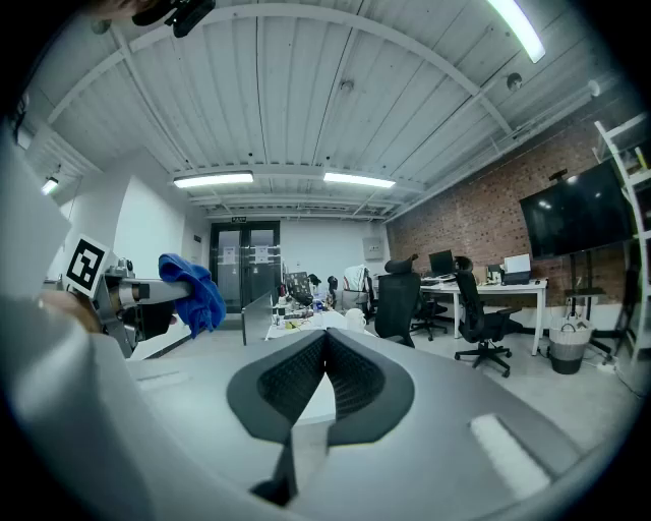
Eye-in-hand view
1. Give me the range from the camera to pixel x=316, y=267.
About 392.9 cm.
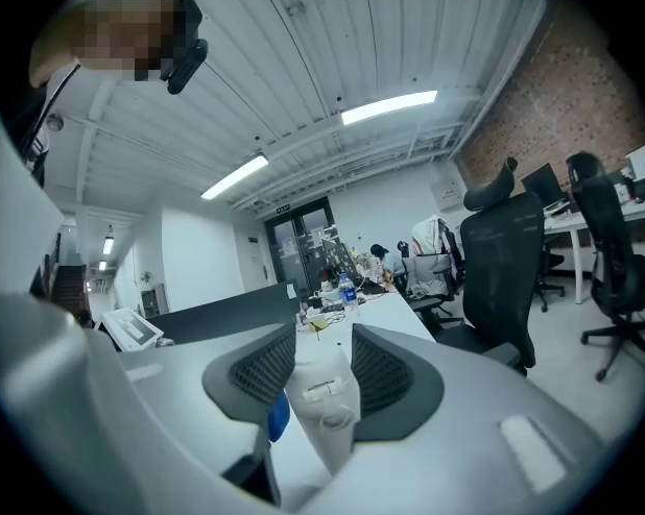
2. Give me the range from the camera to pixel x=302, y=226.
About 391.6 cm.
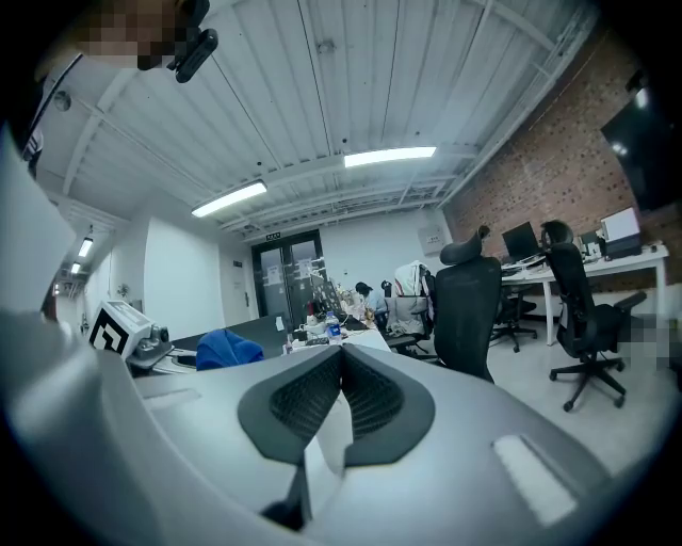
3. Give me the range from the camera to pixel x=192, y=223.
About 212.0 cm.
